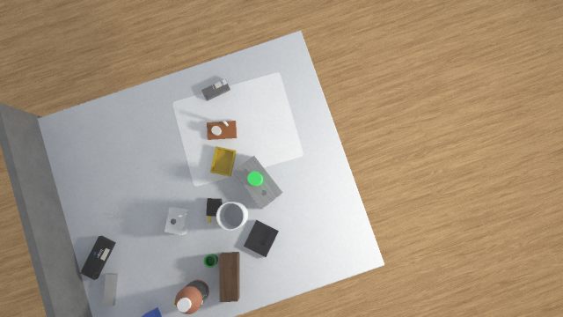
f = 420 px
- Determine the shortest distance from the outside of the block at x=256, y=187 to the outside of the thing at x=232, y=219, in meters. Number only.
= 0.032
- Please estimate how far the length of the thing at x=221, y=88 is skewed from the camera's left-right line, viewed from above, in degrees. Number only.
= 25
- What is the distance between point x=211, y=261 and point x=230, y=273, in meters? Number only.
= 0.072
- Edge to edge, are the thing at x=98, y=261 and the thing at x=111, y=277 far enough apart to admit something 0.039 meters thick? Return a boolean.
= False
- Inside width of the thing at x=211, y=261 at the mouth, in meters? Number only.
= 0.025
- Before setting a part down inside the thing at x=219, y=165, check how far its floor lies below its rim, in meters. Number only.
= 0.013
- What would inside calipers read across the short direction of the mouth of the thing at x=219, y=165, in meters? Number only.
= 0.046
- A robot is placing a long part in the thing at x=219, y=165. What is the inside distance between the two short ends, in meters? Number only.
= 0.063
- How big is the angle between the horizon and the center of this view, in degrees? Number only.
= 84
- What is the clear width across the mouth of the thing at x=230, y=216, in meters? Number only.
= 0.063
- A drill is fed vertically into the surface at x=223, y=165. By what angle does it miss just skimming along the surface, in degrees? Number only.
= 90
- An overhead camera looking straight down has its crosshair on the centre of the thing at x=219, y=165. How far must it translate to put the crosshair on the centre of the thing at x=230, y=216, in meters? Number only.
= 0.147
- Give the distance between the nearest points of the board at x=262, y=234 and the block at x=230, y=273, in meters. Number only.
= 0.020
